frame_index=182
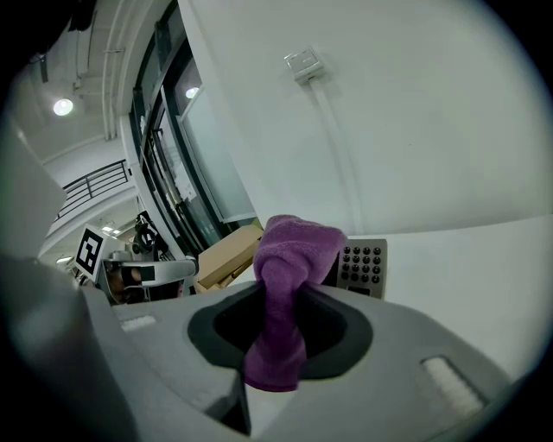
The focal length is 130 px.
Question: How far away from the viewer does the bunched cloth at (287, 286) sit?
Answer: 9.0 centimeters.

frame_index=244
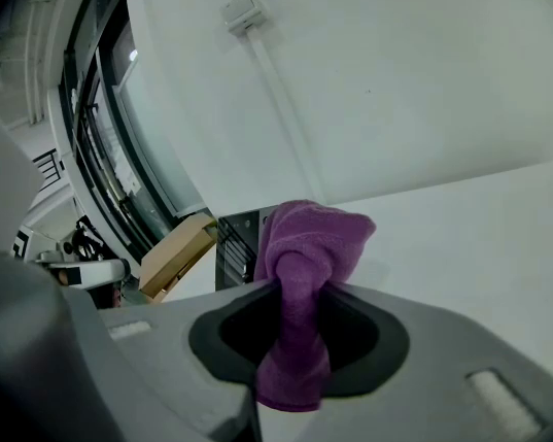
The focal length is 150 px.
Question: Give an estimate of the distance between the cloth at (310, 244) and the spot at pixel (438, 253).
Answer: 17.4 centimeters.

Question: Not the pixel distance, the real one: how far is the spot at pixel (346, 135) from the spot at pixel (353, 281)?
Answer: 28.7 centimeters.

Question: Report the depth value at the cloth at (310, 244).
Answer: 9.7 centimeters.

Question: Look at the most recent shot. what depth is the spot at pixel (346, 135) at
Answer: 28.3 centimeters.

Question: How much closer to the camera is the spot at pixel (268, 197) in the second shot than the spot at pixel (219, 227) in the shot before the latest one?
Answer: 92.2 centimeters.

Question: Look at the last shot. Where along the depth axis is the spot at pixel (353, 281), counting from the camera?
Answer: 17.0 centimeters.

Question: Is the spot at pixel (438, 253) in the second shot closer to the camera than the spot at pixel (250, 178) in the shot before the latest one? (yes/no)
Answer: Yes.

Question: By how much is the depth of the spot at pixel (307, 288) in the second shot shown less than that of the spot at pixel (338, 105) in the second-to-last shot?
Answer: 16.8 centimeters.

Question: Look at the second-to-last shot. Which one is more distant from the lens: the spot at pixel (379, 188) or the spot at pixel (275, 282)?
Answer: The spot at pixel (379, 188).

